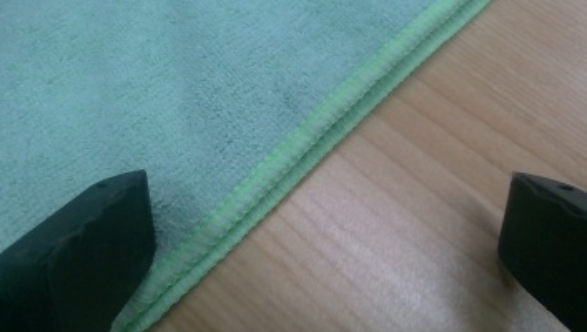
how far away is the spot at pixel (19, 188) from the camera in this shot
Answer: 3.7 inches
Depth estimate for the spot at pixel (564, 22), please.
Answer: 5.2 inches
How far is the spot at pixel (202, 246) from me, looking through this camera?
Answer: 3.7 inches
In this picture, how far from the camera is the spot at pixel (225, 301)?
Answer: 3.6 inches
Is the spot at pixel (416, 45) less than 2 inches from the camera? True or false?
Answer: false
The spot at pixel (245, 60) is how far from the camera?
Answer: 4.6 inches
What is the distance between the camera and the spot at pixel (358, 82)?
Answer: 4.5 inches
